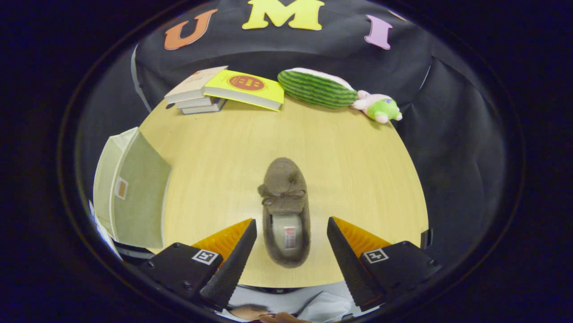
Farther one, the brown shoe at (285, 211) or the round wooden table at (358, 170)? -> the round wooden table
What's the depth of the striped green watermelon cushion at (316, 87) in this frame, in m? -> 0.404 metres
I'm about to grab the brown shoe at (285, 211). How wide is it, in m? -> 0.074 metres
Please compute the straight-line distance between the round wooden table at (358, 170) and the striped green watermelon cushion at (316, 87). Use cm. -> 32.2 centimetres
